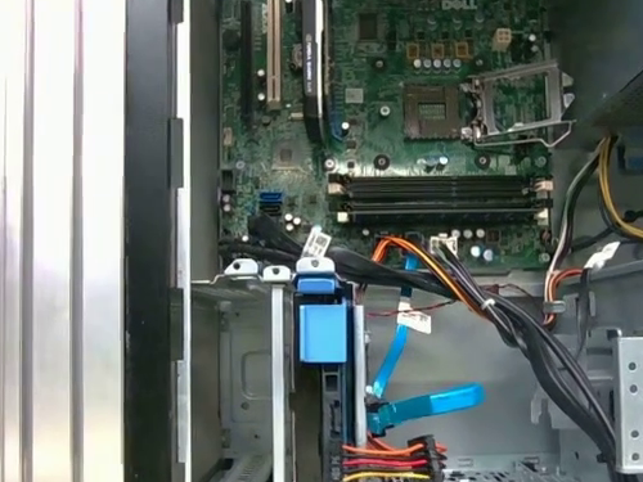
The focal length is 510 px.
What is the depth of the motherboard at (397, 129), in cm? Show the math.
Physical size ~ 23.5 cm
Edges: (223, 128), (546, 131)
Size in pixels = sqrt((546 - 223)**2 + (131 - 128)**2) = 323 px
Distance = focal length * physical size / size in pixels = 510 * 23.5 / 323 = 37.1 cm
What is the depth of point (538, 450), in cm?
38.6
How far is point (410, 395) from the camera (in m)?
0.39
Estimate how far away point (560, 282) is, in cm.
35.2
